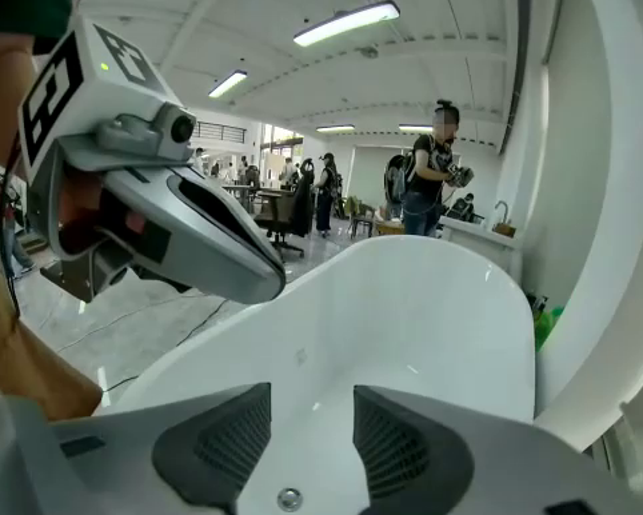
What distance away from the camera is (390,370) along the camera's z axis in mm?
730

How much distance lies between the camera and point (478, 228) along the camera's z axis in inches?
39.19

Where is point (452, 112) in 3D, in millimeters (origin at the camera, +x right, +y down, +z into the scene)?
(929, -1044, 1170)

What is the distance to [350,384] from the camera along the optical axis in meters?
0.66

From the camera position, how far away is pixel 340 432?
1.610ft

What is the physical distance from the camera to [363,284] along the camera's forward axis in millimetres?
775

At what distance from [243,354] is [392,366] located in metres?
0.63

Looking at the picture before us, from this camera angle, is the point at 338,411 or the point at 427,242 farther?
the point at 427,242

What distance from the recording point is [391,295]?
0.82 meters

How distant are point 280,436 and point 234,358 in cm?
33.7

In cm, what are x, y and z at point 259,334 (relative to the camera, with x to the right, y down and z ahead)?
(-15.0, 18.4, 45.2)

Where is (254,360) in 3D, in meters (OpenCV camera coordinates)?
(-0.165, 0.251, 0.440)

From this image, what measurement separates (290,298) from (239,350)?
0.18 meters

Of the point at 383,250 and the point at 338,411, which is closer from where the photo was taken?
the point at 338,411

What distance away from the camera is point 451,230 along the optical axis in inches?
43.74

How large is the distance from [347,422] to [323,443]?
10.5cm

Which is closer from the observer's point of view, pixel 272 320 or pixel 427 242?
pixel 272 320

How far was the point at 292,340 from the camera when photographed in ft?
1.78

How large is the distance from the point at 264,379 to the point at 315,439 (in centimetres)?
26.4

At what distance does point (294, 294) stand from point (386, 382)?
51.9 centimetres

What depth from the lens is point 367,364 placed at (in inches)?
29.77
